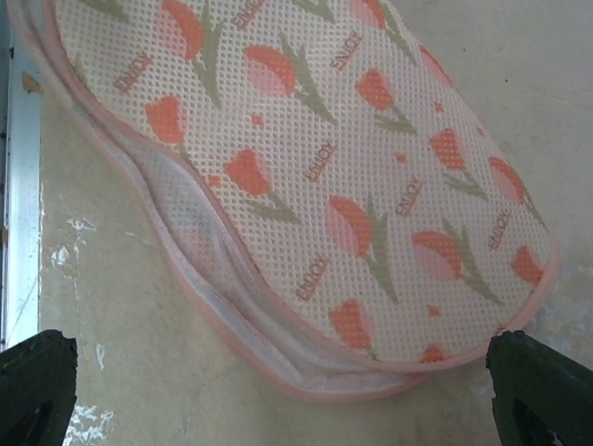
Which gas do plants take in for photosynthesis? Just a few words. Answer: Carbon dioxide
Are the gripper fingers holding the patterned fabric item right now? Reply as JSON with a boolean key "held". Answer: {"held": false}
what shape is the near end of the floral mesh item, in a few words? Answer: Rounded, like a blunt curve
What distance separates the spot at x=61, y=358 from the camera? Answer: 8.9 centimetres
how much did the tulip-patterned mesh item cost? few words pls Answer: Can't tell from the photo
